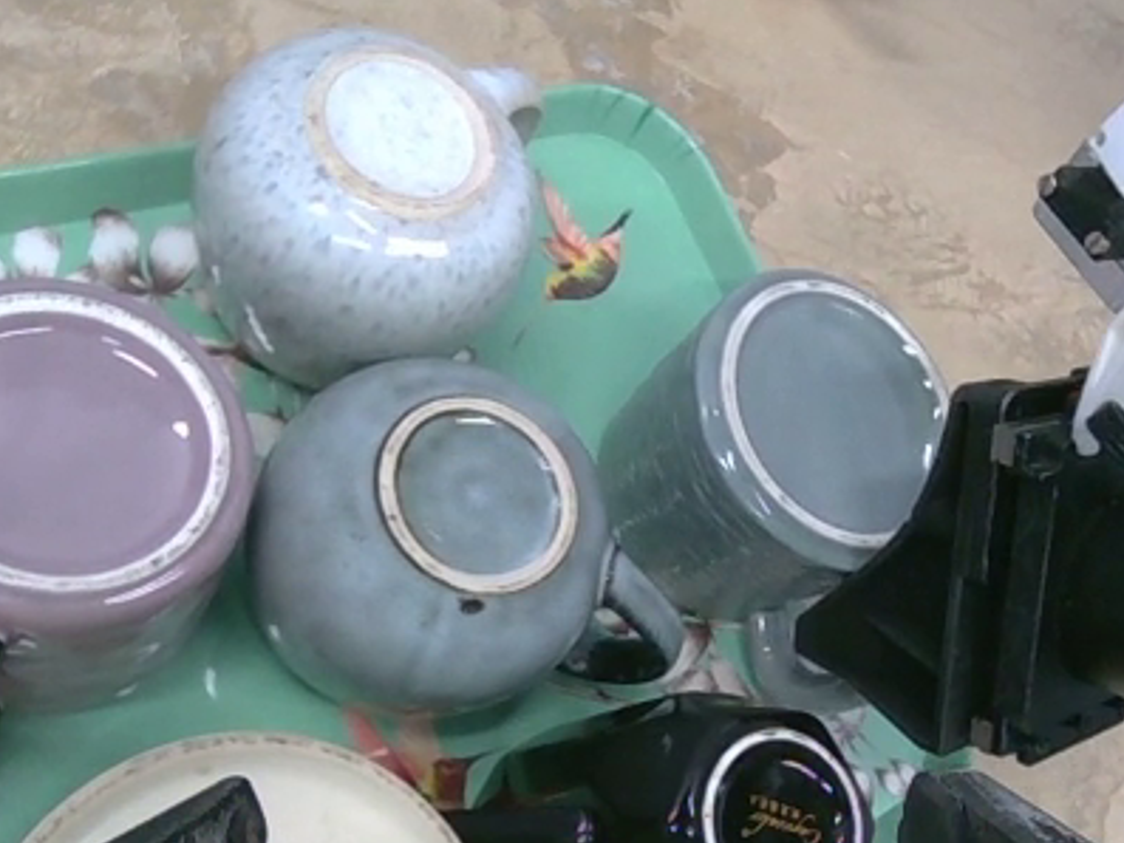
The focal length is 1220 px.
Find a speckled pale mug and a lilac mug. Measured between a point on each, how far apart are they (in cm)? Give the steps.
Speckled pale mug: pixel (366, 185), depth: about 31.7 cm
Lilac mug: pixel (41, 425), depth: about 26.1 cm
Difference in the image plane: about 9.0 cm
Depth difference = 31.7 - 26.1 = 5.6 cm
Total distance = sqrt(difference in the image plane^2 + depth difference^2) = sqrt(9.0^2 + 5.6^2) = 10.6 cm
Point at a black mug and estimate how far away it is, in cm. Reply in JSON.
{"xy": [666, 830], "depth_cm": 28.7}
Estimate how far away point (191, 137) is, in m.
0.381
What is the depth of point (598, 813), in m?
0.303
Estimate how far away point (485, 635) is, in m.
0.304
